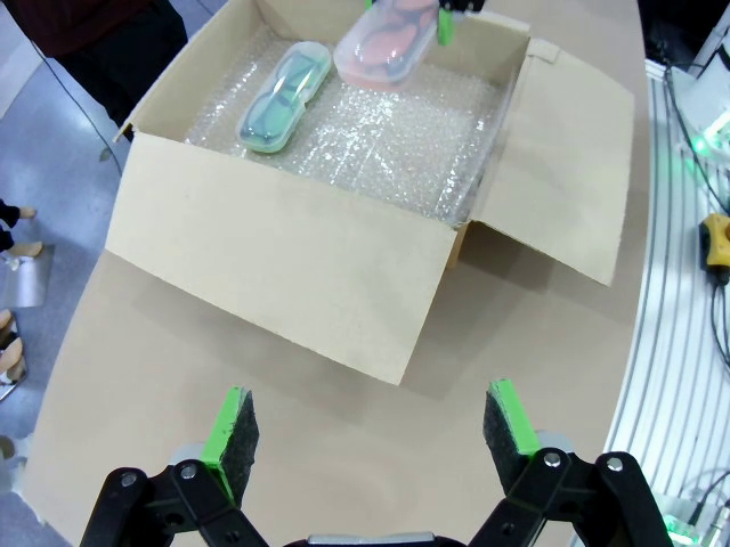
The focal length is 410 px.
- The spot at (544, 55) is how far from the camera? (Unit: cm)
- Estimated at 34.3 centimeters.
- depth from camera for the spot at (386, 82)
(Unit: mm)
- Approximately 276 millimeters.
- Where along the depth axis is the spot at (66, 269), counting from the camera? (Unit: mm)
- It's about 1567 millimeters away.
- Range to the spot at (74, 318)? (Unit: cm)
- Around 41.4 centimeters.
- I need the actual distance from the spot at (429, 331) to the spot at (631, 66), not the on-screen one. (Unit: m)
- Roughly 0.497 meters in a straight line.
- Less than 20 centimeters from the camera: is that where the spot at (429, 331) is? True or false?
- False
